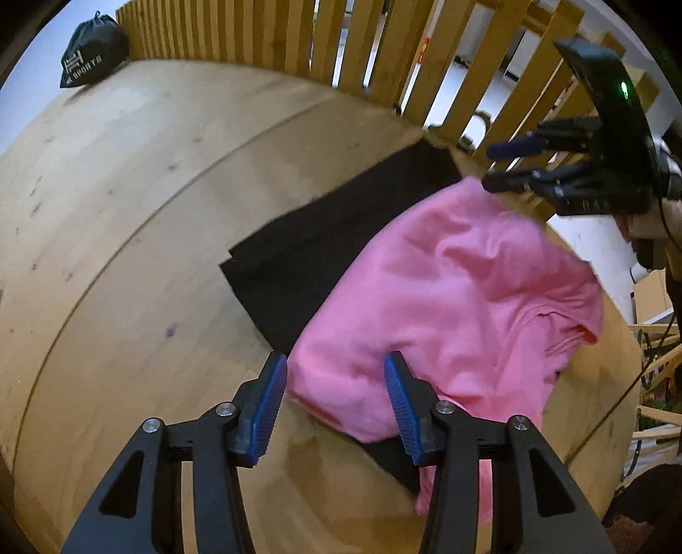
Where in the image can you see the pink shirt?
[448, 307]

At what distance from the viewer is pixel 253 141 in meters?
0.234

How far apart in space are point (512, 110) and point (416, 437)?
1.103 ft

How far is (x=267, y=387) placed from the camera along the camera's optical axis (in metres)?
0.088

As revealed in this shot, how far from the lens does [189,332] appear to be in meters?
0.153

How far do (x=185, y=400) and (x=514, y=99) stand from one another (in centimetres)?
41.9

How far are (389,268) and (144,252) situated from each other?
18.9cm

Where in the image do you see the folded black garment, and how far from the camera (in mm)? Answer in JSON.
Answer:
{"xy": [324, 239], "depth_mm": 184}

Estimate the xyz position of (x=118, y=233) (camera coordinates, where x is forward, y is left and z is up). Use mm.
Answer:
(170, 197, 47)

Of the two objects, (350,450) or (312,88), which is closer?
(350,450)

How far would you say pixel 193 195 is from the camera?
196mm

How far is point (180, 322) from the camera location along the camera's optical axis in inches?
6.09

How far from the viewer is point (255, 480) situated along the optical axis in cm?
12.4

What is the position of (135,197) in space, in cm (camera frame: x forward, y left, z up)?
(18.7, 19.7, 8.7)

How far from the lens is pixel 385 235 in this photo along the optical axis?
0.163 metres

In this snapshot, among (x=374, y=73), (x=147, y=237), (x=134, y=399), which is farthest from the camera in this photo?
(x=374, y=73)

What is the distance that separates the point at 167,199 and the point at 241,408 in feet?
0.675

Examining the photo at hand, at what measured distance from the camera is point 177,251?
174mm
